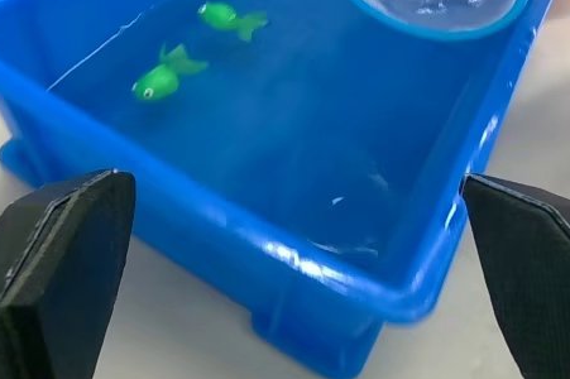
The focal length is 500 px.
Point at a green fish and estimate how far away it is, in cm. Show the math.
Pixel: (220, 15)
Endpoints: (198, 13), (258, 28)
Size in pixels = sqrt((258 - 198)^2 + (28 - 13)^2) = 62 px
Real size: about 3.5 cm
Distance from the camera = focal length * real size / size in pixels = 500 * 3.5 / 62 = 28.2 cm
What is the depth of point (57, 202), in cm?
7.4
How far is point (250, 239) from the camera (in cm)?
13.7
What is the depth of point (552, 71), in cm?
33.6
